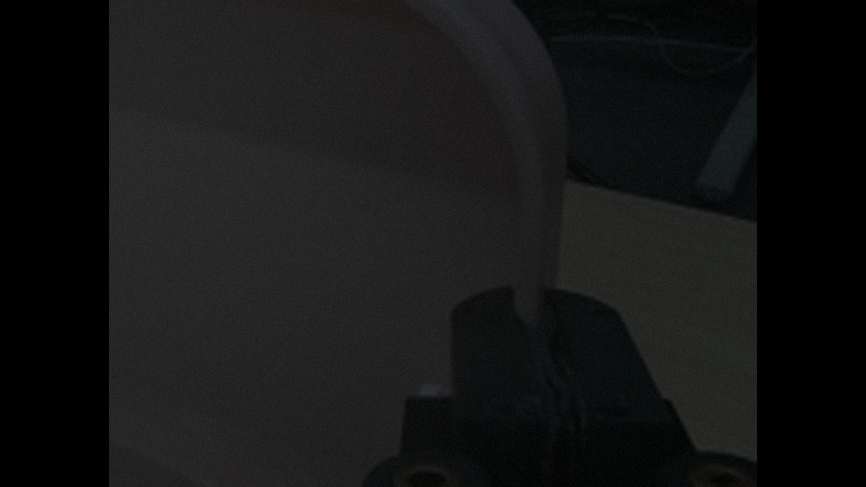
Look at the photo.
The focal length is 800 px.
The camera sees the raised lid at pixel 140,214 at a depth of 0.19 m.
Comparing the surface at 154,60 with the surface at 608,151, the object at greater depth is the surface at 608,151.
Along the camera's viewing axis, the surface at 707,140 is 1.63 m out.
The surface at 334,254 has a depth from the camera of 0.17 m.
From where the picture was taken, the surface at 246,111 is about 0.16 m away.
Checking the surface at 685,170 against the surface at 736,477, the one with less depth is the surface at 736,477.
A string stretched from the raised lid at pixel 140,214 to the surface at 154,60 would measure 0.04 m.
